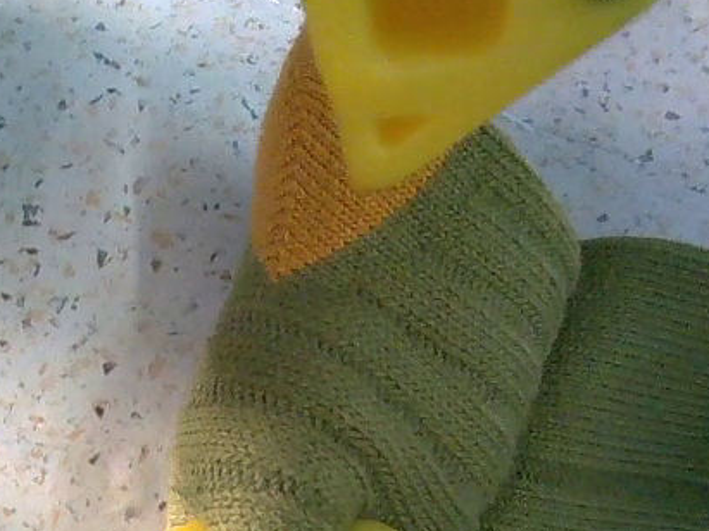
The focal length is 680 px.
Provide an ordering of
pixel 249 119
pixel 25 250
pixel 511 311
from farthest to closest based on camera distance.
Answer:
pixel 249 119 → pixel 25 250 → pixel 511 311

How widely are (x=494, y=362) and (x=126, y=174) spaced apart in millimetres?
85

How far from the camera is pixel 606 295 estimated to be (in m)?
0.14

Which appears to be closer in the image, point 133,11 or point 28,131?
point 28,131

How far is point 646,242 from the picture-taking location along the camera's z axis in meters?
0.14

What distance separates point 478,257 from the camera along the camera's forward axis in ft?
0.34

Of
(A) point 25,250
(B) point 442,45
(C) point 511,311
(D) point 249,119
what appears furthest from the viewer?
(D) point 249,119

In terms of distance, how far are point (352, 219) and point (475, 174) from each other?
20 mm

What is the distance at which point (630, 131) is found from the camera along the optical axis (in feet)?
0.57

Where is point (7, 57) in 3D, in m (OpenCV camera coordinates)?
(-0.078, -0.047, 0.148)

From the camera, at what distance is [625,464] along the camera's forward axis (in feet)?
0.42

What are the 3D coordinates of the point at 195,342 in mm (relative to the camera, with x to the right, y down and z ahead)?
(-31, 15, 127)

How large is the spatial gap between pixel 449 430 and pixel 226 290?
2.21 inches

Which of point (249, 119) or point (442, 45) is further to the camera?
point (249, 119)

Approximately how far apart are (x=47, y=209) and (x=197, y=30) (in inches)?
2.29

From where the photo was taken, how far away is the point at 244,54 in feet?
0.53

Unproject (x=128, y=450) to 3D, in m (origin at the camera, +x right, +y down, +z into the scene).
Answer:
(-0.041, 0.033, 0.116)

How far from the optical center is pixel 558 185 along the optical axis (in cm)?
16.1

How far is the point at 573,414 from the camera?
0.13m

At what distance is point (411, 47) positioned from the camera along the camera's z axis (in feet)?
0.17

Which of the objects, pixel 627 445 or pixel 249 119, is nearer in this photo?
pixel 627 445

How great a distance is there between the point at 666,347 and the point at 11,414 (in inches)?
4.92

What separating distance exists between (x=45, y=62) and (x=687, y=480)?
6.26 inches
